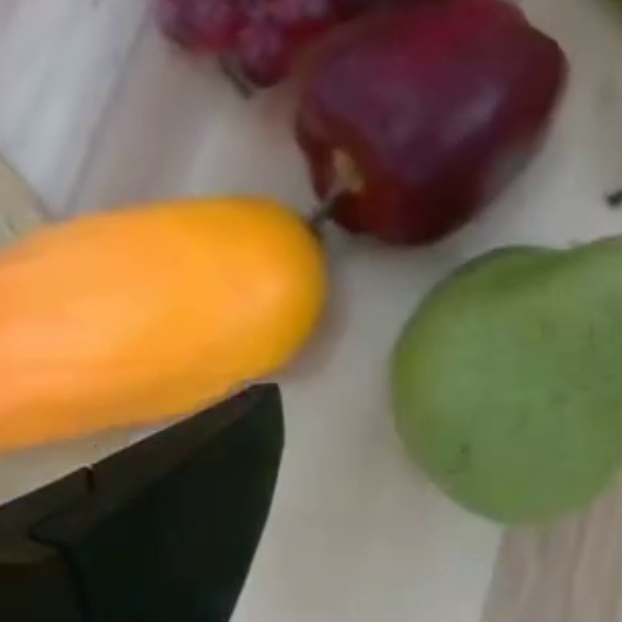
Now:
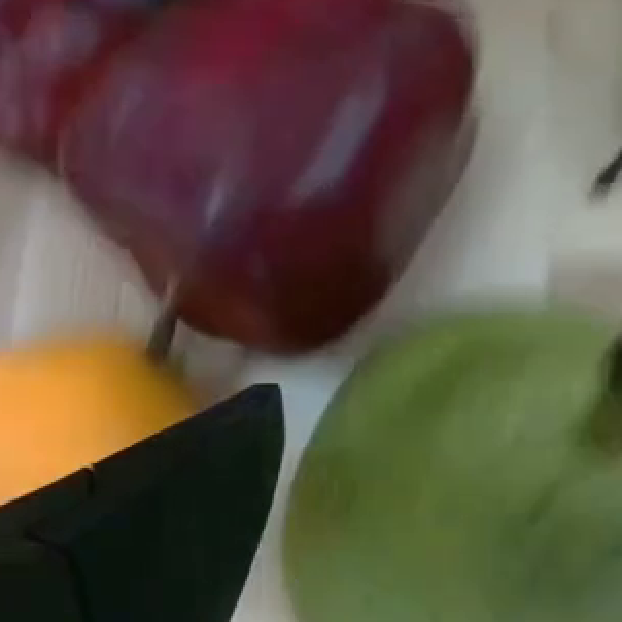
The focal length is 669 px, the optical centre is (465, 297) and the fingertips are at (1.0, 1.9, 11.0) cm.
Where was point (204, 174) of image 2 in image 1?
[394, 112]
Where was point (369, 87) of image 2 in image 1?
[506, 91]
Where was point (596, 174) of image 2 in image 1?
[609, 194]
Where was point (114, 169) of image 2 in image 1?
[337, 97]
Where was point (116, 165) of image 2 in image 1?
[339, 94]
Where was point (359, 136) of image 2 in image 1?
[489, 115]
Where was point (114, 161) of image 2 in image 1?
[338, 91]
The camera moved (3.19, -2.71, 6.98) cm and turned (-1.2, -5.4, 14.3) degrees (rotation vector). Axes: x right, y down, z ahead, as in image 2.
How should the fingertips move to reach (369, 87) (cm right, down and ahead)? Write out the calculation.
Match in image 1: (506, 91)
Lens distortion: small
With the camera's turn undone = (506, 91) rotated by (1.2, 5.4, -14.3) degrees = (515, 63)
Parallax in x = 515 − 369 = 146 px
Pixels from centre = 515 − 465 = 50 px
Depth = (focal length × move right − pixels from centre × move ahead) / parallax = (669 × 3.19 − 50 × 6.98) / 146 = (2134.11 − 349) / 146 = 1785.11 / 146 = 12.2 cm
Right of the camera = (x − centre x) × depth / focal length = (369 − 465) × 12.2 / 669 = -1.8 cm
Down from the camera = (y − centre y) × depth / focal length = (87 − 297) × 12.2 / 669 = -3.8 cm
From the fingertips = (right, down, depth) − fingertips = (-1.8, -3.8, 12.2) − (1.0, 1.9, 11.0) = (-2.8, -5.7, 1.2) cm
Between the fingers? no
